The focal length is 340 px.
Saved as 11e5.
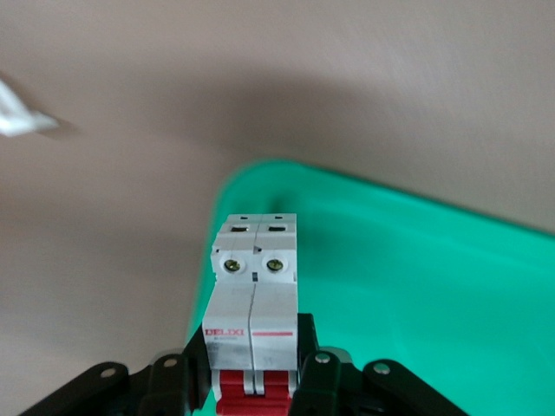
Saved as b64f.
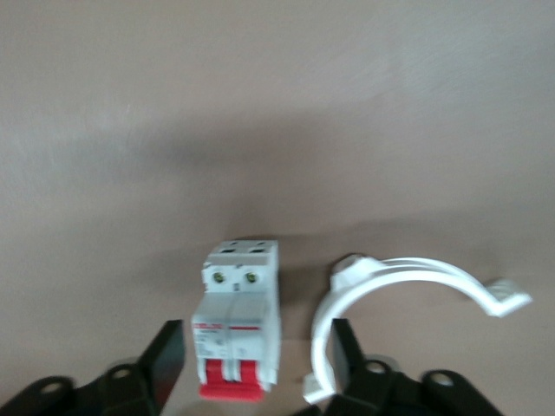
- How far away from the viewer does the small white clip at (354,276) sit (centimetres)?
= 20.2
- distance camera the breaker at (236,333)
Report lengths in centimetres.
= 16.2
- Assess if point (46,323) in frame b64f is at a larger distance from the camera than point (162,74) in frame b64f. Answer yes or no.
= Yes.
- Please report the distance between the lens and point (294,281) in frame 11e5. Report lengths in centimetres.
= 14.6
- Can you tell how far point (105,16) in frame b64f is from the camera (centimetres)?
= 18.7
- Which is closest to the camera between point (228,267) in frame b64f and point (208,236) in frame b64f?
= point (228,267) in frame b64f
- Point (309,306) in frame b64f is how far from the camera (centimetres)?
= 22.7
